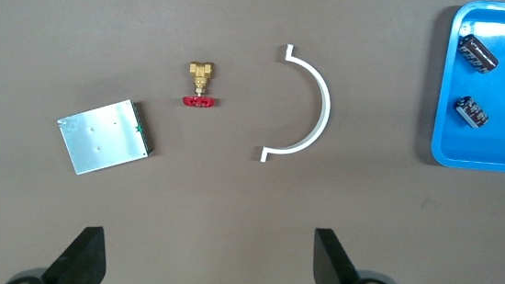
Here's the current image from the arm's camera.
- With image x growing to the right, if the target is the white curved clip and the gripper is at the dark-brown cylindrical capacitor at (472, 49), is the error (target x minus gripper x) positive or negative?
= negative
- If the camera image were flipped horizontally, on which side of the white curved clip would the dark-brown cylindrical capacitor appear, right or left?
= left
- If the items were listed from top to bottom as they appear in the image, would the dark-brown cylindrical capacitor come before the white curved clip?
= yes
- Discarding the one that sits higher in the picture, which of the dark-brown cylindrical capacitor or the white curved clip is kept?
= the white curved clip
